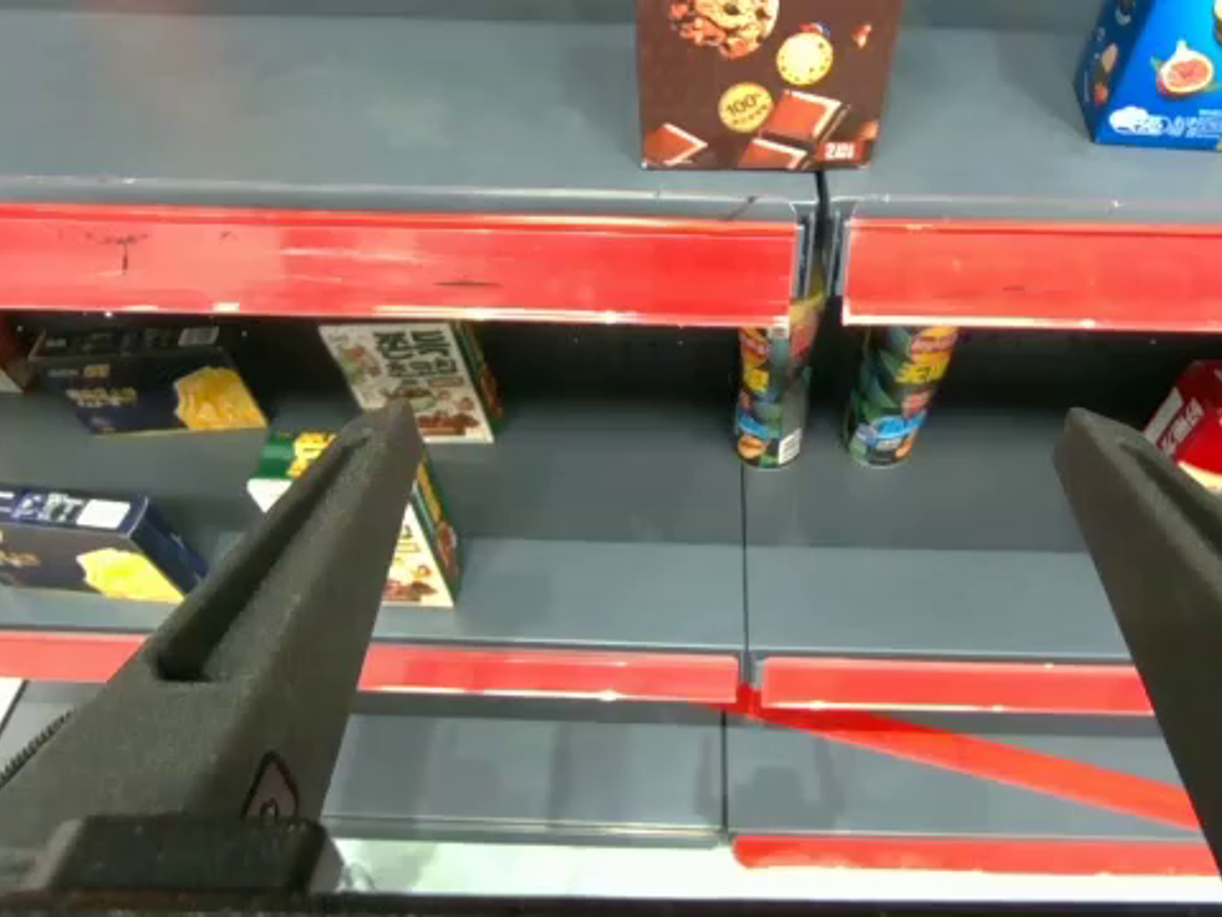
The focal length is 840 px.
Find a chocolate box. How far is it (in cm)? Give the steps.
Pixel: (765, 72)
Edge pixels: (640, 85), (884, 85)
Apparent span = 884 - 640 = 244 px
Actual span ≈ 9.1 cm
Distance = focal length · actual span / apparent span = 840 · 9.1 / 244 = 31.3 cm
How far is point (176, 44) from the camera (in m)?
0.375
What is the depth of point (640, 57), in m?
0.293
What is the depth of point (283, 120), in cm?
34.2
